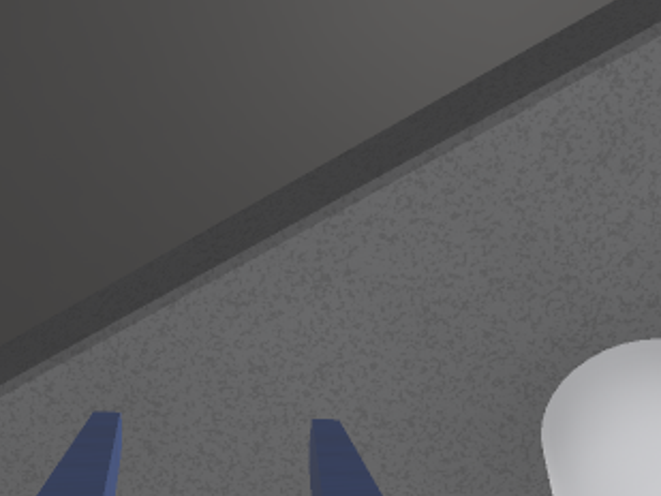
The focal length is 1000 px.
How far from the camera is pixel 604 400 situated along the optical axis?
227 millimetres

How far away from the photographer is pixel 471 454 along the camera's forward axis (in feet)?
0.835

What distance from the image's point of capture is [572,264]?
233mm

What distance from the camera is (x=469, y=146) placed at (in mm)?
220

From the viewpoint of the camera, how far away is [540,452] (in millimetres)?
255

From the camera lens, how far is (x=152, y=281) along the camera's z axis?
24.5 centimetres

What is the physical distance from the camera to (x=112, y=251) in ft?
3.880
